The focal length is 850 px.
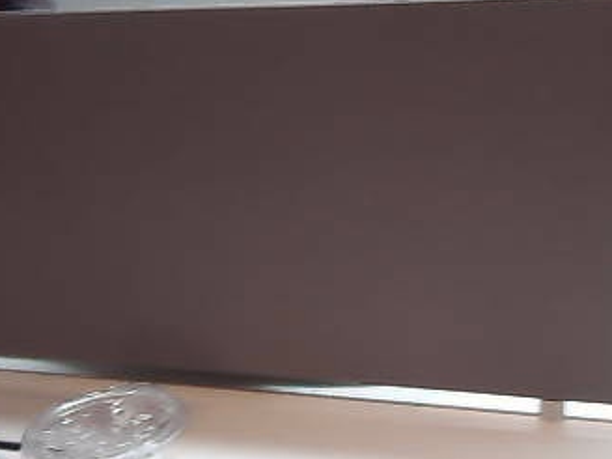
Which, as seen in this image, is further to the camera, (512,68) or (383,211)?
(383,211)

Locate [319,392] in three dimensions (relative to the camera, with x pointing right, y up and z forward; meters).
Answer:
(0.013, -0.155, 0.798)

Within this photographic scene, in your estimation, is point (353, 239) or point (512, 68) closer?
point (512, 68)

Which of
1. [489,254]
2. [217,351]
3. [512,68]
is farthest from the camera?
[217,351]

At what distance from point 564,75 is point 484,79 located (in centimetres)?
5.9

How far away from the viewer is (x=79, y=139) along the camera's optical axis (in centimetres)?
77.6

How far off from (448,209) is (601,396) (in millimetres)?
203

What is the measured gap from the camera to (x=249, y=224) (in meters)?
0.74

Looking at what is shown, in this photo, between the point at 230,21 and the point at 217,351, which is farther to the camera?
the point at 217,351

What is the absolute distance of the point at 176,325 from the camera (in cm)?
80.4

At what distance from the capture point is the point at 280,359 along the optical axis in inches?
30.57

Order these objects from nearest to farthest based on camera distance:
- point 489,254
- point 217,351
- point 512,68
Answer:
point 512,68 < point 489,254 < point 217,351

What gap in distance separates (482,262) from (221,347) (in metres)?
0.26

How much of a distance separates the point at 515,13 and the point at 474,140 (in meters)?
0.10

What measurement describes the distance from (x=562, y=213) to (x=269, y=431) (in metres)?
0.31

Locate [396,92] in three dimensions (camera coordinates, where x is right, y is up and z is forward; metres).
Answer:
(0.070, 0.106, 0.665)

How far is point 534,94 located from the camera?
2.059 ft

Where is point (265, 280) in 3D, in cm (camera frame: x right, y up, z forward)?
(-3.5, -4.5, 75.6)

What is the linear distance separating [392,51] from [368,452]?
0.32 meters

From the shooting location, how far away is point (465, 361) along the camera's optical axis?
0.71m

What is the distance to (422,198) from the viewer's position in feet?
2.24

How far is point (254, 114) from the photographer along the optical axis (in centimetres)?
71.3

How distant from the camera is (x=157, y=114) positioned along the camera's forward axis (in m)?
0.74
